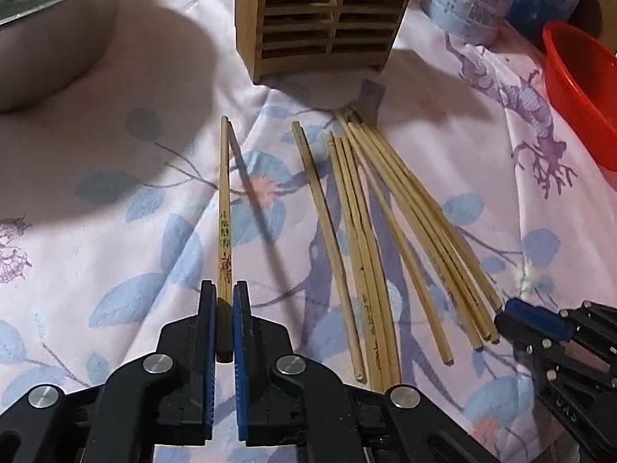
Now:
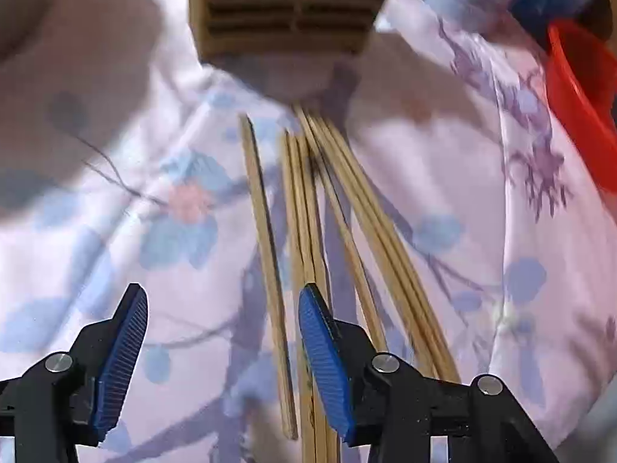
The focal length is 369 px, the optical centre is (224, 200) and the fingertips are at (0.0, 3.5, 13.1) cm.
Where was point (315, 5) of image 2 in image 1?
[345, 31]
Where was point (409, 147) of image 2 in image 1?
[431, 142]
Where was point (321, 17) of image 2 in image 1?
[351, 40]
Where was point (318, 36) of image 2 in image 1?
[348, 56]
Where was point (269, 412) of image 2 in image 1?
[341, 359]
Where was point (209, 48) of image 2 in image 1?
[261, 69]
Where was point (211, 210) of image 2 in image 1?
[279, 196]
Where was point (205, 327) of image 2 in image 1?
[282, 290]
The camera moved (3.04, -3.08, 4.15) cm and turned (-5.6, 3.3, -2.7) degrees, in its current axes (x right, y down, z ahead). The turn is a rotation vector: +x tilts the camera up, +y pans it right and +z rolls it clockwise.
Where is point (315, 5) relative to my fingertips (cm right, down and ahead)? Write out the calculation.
Match in image 1: (345, 31)
Lens distortion: too large to triangulate
Depth by eye ≈ 22.7 cm
Right of the camera ≈ 6.4 cm
Down from the camera ≈ -13.6 cm
From the fingertips = (right, down, depth) - fingertips = (6.4, -13.6, 22.7) - (0.0, 3.5, 13.1) = (6.4, -17.1, 9.6) cm
Between the fingers? no
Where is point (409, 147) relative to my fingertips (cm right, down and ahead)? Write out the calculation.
Match in image 1: (431, 142)
Lens distortion: too large to triangulate
Depth by eye ≈ 24.5 cm
Right of the camera ≈ 13.6 cm
Down from the camera ≈ -3.9 cm
From the fingertips = (right, down, depth) - fingertips = (13.6, -3.9, 24.5) - (0.0, 3.5, 13.1) = (13.6, -7.4, 11.4) cm
Between the fingers? no
